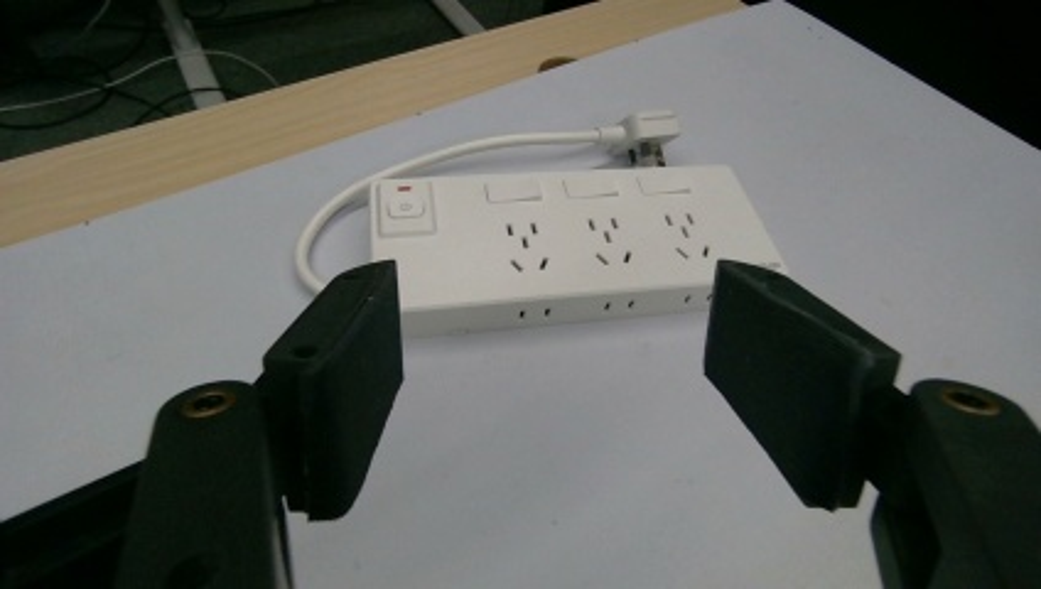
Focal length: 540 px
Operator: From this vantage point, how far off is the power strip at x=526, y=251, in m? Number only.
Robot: 0.270
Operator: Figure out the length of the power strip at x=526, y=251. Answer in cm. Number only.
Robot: 20.7
